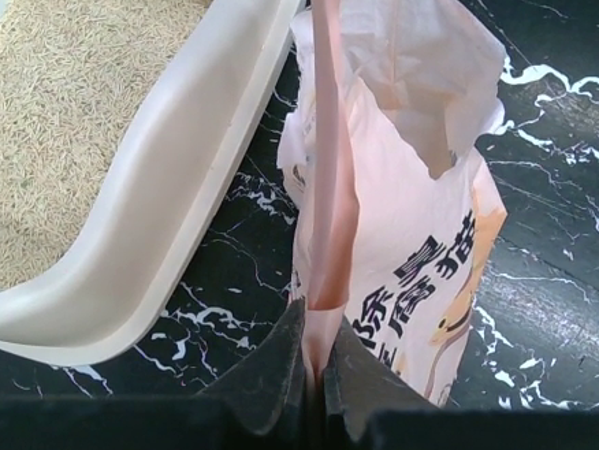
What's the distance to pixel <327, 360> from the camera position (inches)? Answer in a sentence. The depth of pixel <327, 360> is 3.9 in.
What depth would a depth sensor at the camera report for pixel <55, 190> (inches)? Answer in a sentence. Pixel <55, 190> appears at a camera distance of 16.0 in.
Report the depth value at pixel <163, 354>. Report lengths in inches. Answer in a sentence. The z-distance from the camera to pixel <163, 354> is 16.1 in.
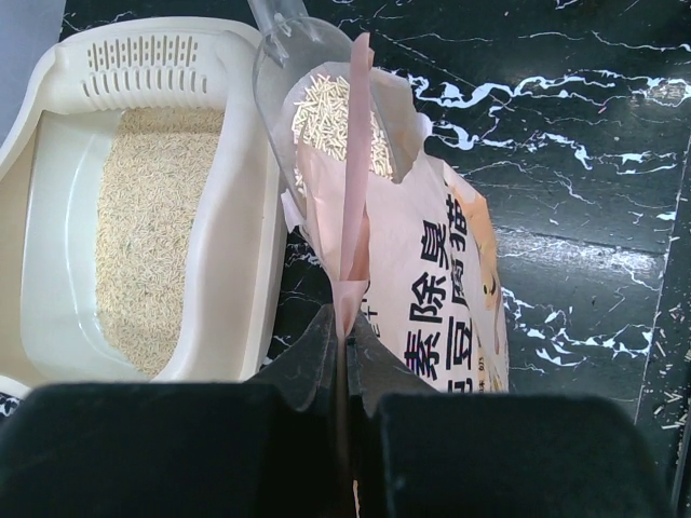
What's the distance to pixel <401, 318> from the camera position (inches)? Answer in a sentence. The depth of pixel <401, 318> is 7.1 in.
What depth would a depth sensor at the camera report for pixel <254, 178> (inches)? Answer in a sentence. Pixel <254, 178> appears at a camera distance of 13.2 in.
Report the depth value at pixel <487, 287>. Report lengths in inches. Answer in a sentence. The z-distance from the camera to pixel <487, 287> is 9.8 in.
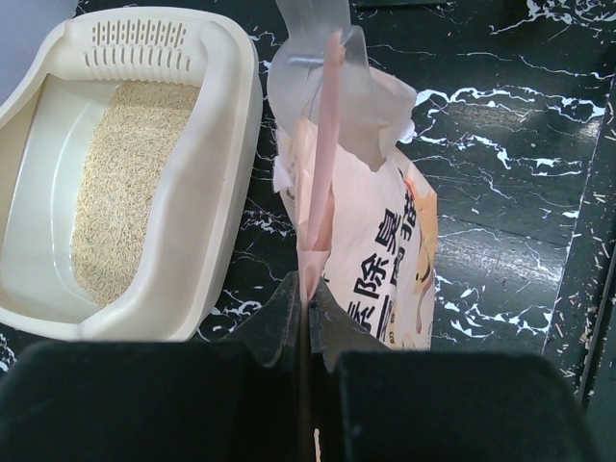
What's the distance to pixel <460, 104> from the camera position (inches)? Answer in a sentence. The depth of pixel <460, 104> is 15.6 in.
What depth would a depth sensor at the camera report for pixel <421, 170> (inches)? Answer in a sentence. Pixel <421, 170> appears at a camera distance of 15.7 in.
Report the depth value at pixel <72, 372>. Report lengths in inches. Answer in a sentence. The z-distance from the camera to pixel <72, 372> is 1.3 in.
